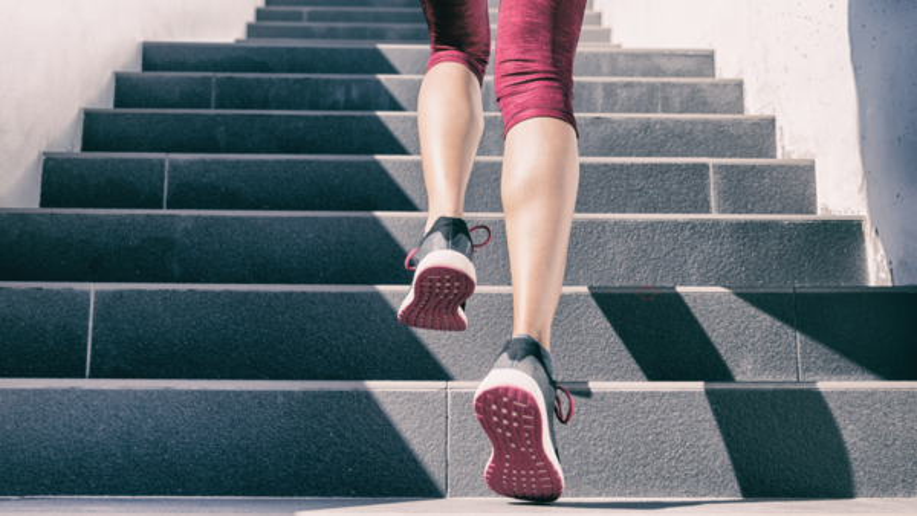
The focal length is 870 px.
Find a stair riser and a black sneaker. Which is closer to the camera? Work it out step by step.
Stair riser: at (408, 185), depth ≈ 227.0 cm
Black sneaker: at (521, 422), depth ≈ 119.8 cm
Depths: 119.8 < 227.0
Answer: black sneaker
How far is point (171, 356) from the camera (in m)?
1.727
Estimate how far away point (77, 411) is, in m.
1.532
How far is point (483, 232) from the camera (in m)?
2.019
